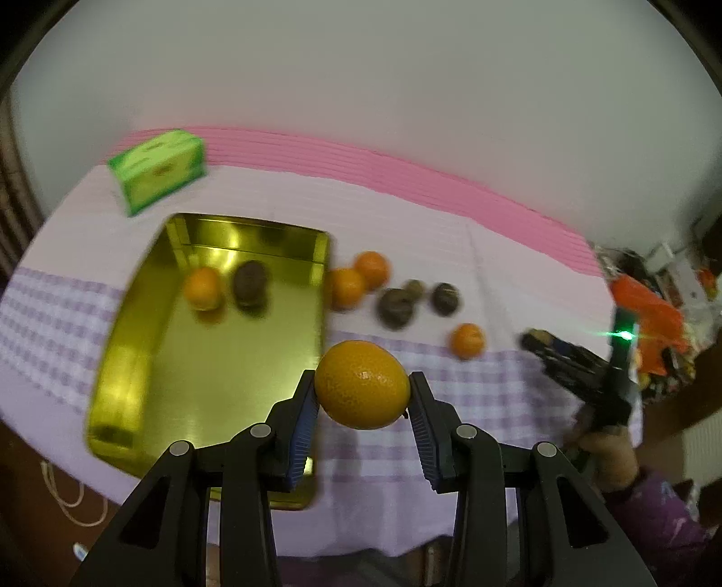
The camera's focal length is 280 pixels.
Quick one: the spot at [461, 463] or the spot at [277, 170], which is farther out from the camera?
the spot at [277, 170]

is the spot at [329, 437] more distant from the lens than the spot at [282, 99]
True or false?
false

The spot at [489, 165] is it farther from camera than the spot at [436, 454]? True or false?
true

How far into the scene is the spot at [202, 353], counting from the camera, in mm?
209 millimetres

